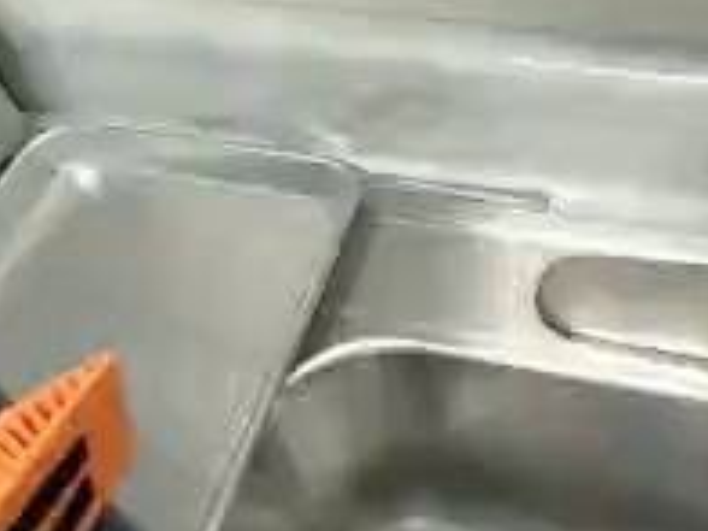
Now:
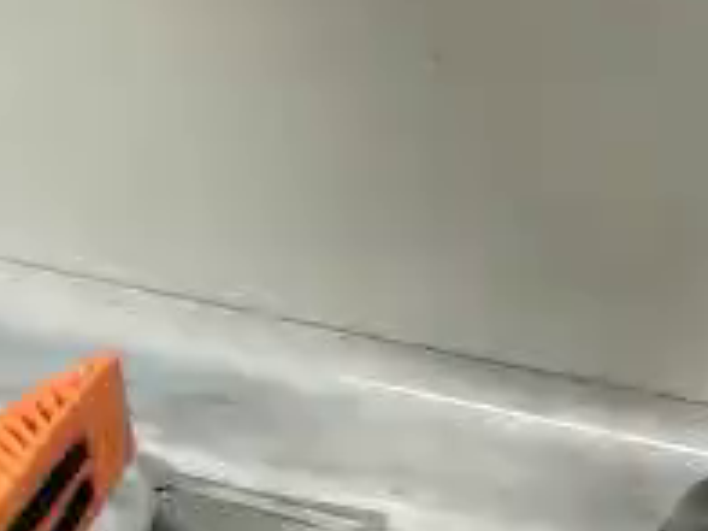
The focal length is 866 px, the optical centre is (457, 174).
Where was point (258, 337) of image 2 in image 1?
[434, 37]
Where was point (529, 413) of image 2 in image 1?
[671, 75]
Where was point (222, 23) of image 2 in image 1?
out of view
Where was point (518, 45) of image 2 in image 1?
out of view
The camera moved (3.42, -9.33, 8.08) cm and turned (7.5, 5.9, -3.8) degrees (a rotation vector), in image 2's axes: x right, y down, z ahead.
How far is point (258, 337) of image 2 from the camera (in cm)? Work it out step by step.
Match in image 1: (434, 37)
Lens distortion: small
With the camera's turn undone = (434, 37) rotated by (-7.5, -5.9, 3.8) degrees = (350, 147)
Shift in y = 147 - 337 = -190 px
Pixels from centre = 147 - 174 = -27 px
Depth = (focal length × move down - pixels from centre × move ahead) / shift = (866 × (-9.33) - (-27) × 8.08) / (-190) = (-8079.78 - (-218.16)) / (-190) = -7861.62 / (-190) = 41.4 cm
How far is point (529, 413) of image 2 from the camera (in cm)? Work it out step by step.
Match in image 1: (671, 75)
Lens distortion: small
With the camera's turn undone = (671, 75) rotated by (-7.5, -5.9, 3.8) degrees = (580, 201)
Shift in y = 201 - 413 = -212 px
Pixels from centre = 201 - 174 = 27 px
Depth = (focal length × move down - pixels from centre × move ahead) / shift = (866 × (-9.33) - 27 × 8.08) / (-212) = (-8079.78 - 218.16) / (-212) = -8297.94 / (-212) = 39.1 cm
